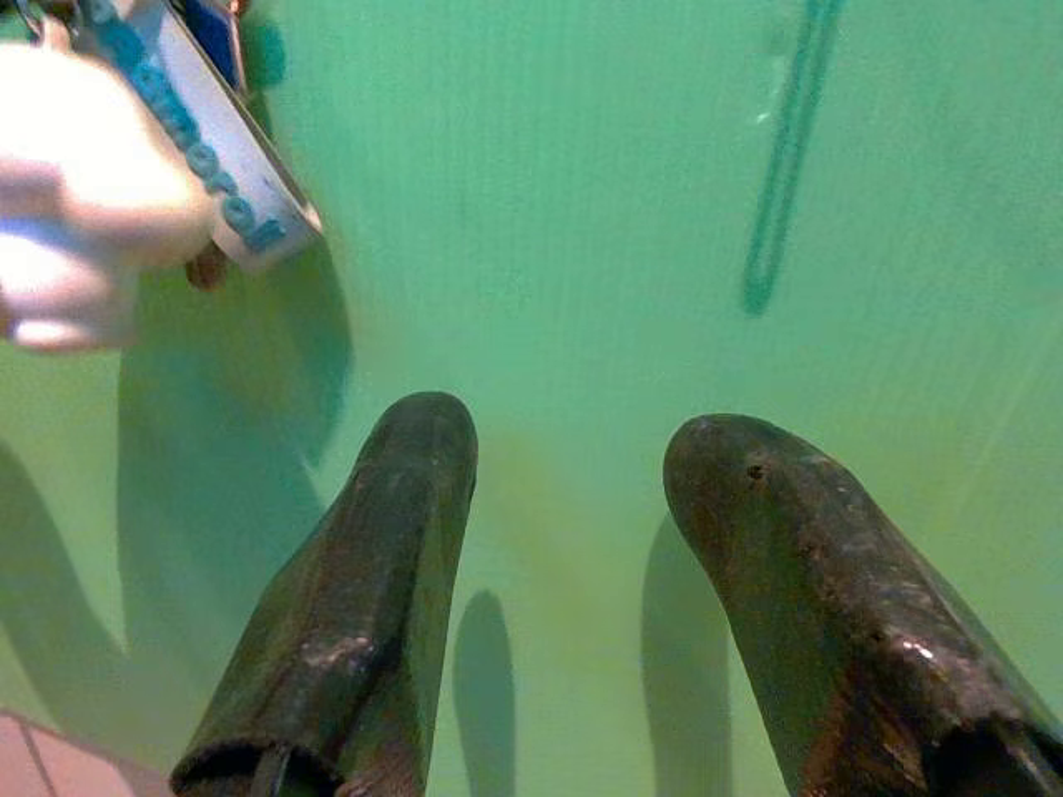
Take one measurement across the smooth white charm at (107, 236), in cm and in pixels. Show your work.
Actual span ≈ 3.9 cm
Edges: (107, 67), (107, 346)
Span in pixels = 346 - 67 = 279 px
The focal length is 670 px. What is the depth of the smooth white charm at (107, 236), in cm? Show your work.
Distance = focal length · actual span / span in pixels = 670 · 3.9 / 279 = 9.4 cm
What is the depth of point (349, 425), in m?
0.142
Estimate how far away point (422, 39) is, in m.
0.105
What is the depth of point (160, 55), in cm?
9.4
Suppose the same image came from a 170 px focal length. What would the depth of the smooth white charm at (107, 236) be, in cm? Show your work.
Distance = focal length · actual span / span in pixels = 170 · 3.9 / 279 = 2.4 cm
